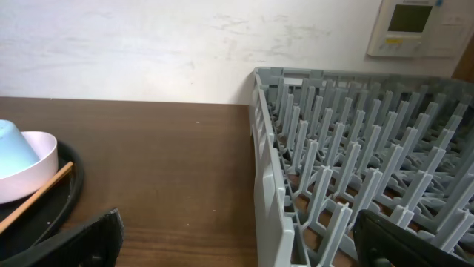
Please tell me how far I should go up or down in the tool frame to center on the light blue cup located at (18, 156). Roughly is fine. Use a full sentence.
The up/down move of the end effector in its own frame that lines it up with the light blue cup located at (18, 156) is 0.08 m down.

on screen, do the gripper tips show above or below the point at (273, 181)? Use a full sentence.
The gripper tips appear below the point at (273, 181) in the camera image.

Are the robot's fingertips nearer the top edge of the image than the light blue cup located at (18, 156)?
No.

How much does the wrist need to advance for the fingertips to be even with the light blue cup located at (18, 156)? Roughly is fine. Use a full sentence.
The approach depth from the fingertips to the light blue cup located at (18, 156) is about 0.19 m.

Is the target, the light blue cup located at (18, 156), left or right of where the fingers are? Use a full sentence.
In this image, the light blue cup located at (18, 156) sits on the gripper's left.

